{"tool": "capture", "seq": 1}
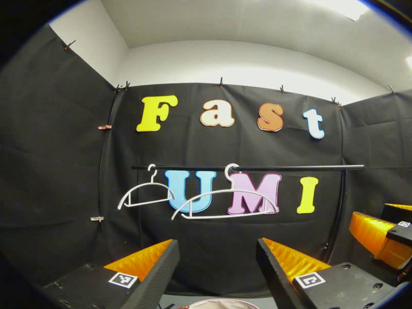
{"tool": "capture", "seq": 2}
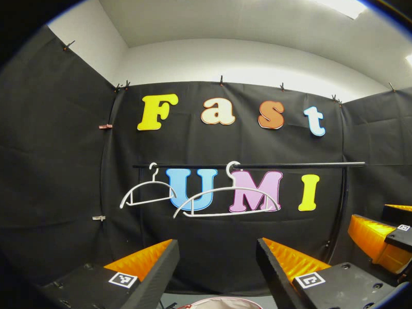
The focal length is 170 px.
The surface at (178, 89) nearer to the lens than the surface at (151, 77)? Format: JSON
{"result": true}
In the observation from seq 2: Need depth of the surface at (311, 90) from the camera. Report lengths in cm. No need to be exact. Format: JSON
{"result_cm": 124}
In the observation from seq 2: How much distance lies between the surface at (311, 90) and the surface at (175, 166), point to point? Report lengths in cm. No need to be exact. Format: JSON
{"result_cm": 147}
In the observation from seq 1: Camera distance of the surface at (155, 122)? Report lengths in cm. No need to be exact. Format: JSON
{"result_cm": 116}
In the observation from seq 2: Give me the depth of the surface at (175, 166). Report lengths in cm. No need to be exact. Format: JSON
{"result_cm": 68}
